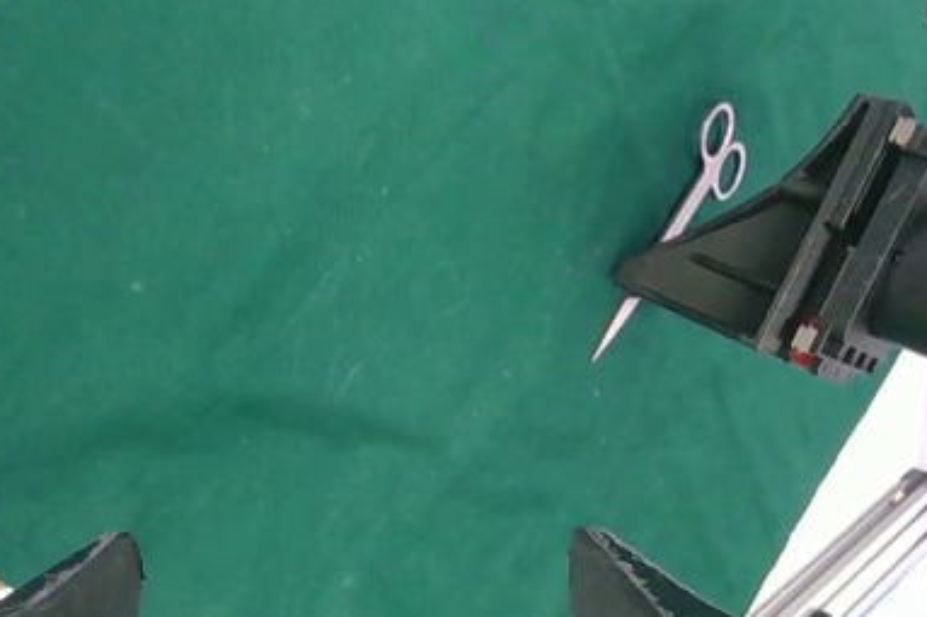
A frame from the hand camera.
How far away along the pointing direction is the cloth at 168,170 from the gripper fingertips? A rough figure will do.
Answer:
I'd say 14 cm.
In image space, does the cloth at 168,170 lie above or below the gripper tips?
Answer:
The cloth at 168,170 appears above the gripper tips in the picture.
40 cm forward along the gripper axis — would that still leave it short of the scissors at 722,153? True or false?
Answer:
False
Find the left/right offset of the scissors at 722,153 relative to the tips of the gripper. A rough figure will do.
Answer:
16 cm right.
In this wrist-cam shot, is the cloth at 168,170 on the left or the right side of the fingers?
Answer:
Should be left.
